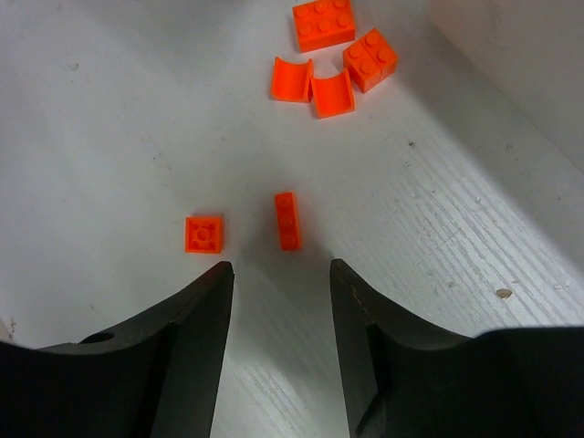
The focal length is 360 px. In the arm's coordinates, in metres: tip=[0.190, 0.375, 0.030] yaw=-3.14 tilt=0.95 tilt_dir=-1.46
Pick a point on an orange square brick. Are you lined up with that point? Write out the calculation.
Orange square brick: at (203, 230)
Where the gripper would land if lowered straight down: (284, 267)
Error right in the picture ≈ -0.036 m
Error up in the picture ≈ 0.016 m
Picture right, in the arm's axes = (cos(yaw), sin(yaw)) = (cos(-3.14), sin(-3.14)) = (-1.000, -0.002)
Picture up, in the arm's axes = (-sin(yaw), cos(yaw)) = (0.002, -1.000)
Move = error right · picture right + error up · picture up = -0.036 · (-1.000, -0.002) + 0.016 · (0.002, -1.000) = (0.036, -0.016) m
Goal = tip + move = (0.190, 0.375) + (0.036, -0.016) = (0.226, 0.359) m
Distance to move = √(0.036² + (-0.016)²) = 0.039 m
Lined up (within 0.02 m)? 0.039 ≥ 0.02, so no
